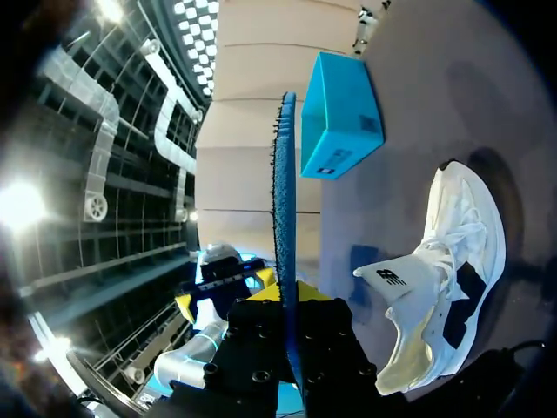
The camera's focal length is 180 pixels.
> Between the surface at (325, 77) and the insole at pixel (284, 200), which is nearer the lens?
The insole at pixel (284, 200)
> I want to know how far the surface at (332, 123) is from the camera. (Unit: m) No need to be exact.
0.34m
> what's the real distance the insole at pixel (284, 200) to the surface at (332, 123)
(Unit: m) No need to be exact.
0.34m
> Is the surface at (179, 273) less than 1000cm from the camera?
Yep
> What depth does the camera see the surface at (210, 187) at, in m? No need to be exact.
1.81m
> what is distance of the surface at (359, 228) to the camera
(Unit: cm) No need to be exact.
50cm
